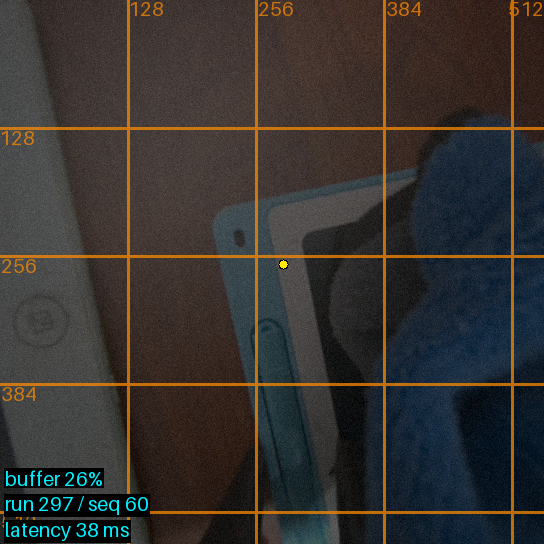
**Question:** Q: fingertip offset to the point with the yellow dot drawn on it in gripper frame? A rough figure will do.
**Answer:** left 0 inches, then up 2 inches, then forward 1 inch

